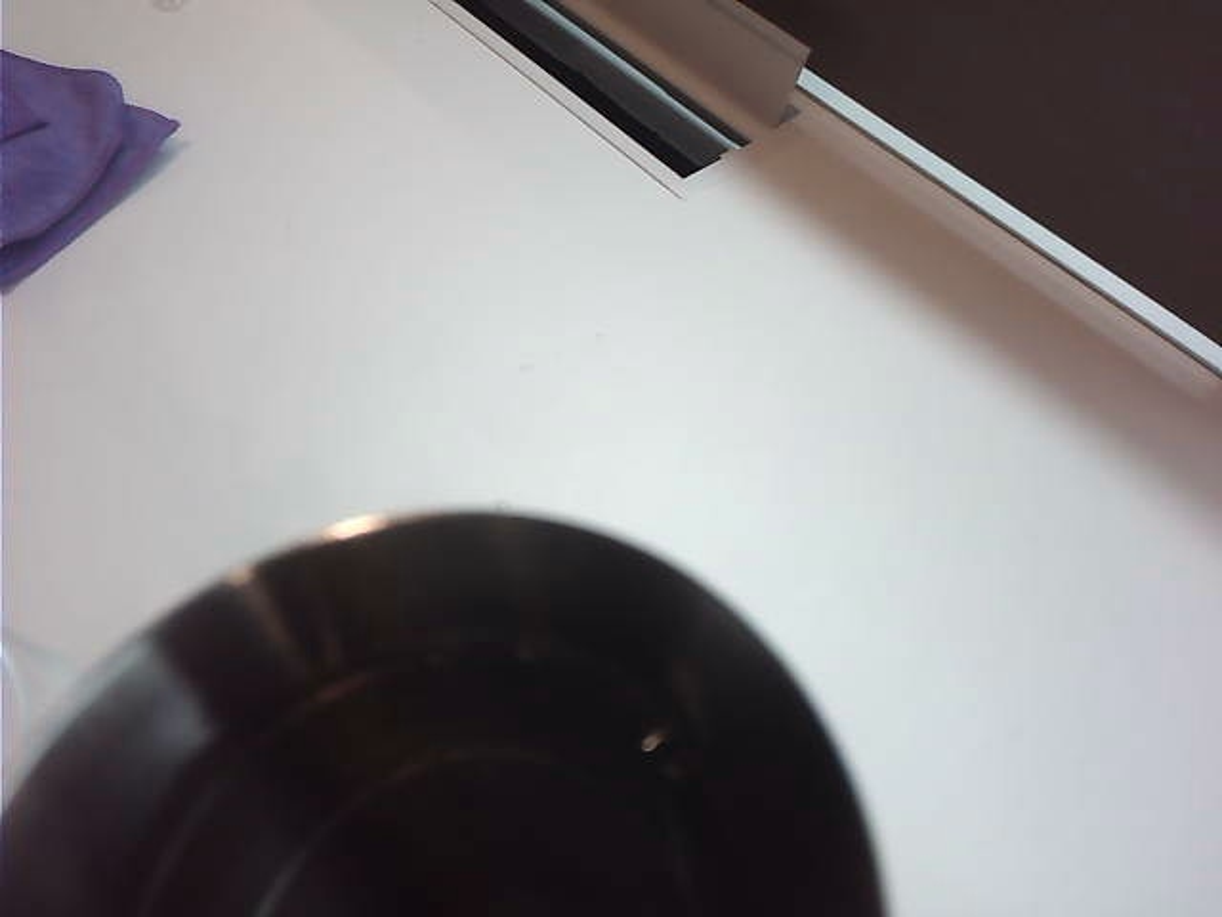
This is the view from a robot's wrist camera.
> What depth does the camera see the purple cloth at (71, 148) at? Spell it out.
forty-five centimetres
